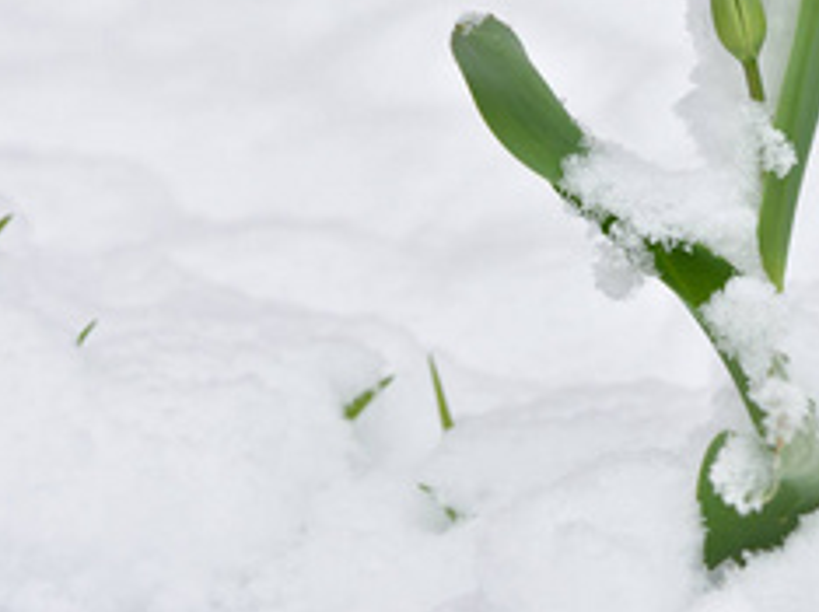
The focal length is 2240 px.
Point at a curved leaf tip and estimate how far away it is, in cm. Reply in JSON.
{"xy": [516, 96], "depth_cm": 40.5}
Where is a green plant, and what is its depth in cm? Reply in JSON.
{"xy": [775, 222], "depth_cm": 41.9}
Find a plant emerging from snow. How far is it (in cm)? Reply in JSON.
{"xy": [768, 106], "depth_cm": 42.2}
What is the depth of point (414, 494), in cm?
52.1
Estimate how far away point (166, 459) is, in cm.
50.5
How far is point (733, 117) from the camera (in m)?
0.42
